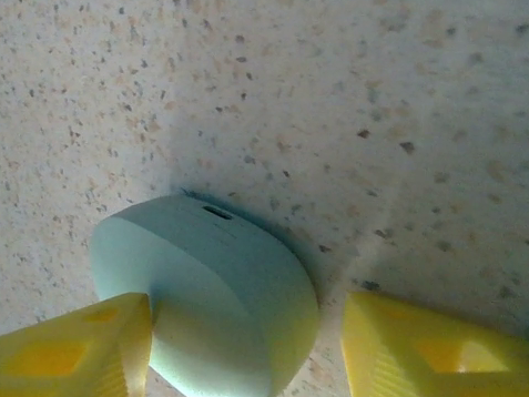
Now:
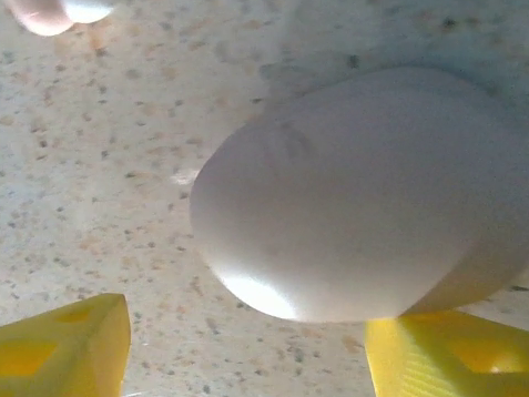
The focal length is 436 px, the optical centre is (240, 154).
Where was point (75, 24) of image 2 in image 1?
out of view
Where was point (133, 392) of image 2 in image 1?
out of view
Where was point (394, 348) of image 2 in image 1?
on the gripper
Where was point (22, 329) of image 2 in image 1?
on the gripper
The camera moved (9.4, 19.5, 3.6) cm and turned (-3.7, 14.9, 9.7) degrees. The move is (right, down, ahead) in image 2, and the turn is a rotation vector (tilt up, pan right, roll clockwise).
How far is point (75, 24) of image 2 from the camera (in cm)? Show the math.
In image 1: out of view, so can't triangulate
Depth ≈ 10.5 cm
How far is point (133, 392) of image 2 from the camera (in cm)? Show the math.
In image 1: out of view, so can't triangulate
Depth ≈ 16.0 cm
